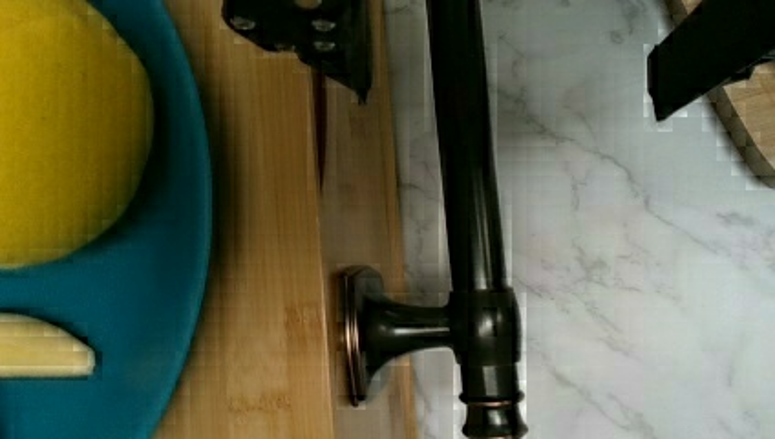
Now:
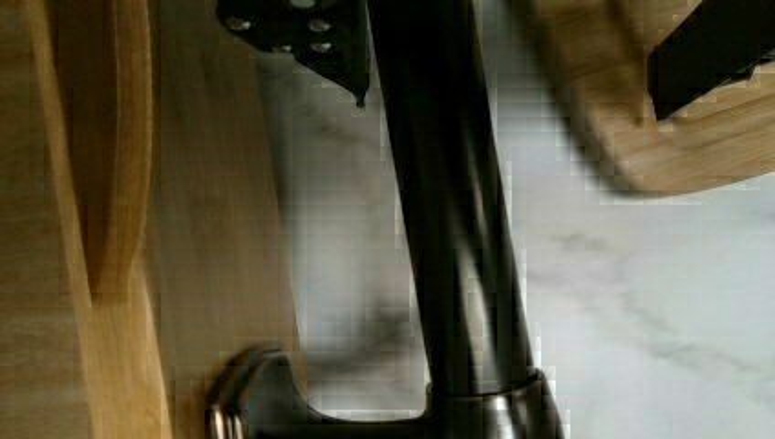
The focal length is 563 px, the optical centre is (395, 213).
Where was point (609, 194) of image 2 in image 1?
[760, 185]
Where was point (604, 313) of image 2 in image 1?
[750, 272]
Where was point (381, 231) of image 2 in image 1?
[581, 202]
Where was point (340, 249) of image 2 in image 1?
[551, 213]
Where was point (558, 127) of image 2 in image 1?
[721, 134]
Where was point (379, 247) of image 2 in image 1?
[579, 214]
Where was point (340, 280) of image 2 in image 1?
[550, 235]
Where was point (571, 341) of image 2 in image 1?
[723, 290]
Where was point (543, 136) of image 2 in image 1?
[709, 140]
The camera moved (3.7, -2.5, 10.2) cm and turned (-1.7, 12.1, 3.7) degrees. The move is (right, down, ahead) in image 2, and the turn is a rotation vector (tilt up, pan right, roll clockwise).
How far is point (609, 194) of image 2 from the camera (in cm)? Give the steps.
Match in image 1: (760, 185)
Lens distortion: small
With the camera's turn undone = (760, 185) rotated by (1.7, -12.1, -3.7) degrees = (607, 154)
Parallax in y = 154 - 194 = -40 px
Pixels from centre = 154 - 213 = -59 px
Depth = (focal length * move down - pixels from centre * move ahead) / parallax = (563 * (-2.5) - (-59) * 10.2) / (-40) = (-1407.5 - (-601.8)) / (-40) = -805.7 / (-40) = 20.1 cm
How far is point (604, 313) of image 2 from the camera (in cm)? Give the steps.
Match in image 1: (750, 272)
Lens distortion: small
With the camera's turn undone = (750, 272) rotated by (1.7, -12.1, -3.7) degrees = (603, 233)
Parallax in y = 233 - 313 = -80 px
Pixels from centre = 233 - 213 = 20 px
Depth = (focal length * move down - pixels from centre * move ahead) / parallax = (563 * (-2.5) - 20 * 10.2) / (-80) = (-1407.5 - 204) / (-80) = -1611.5 / (-80) = 20.1 cm
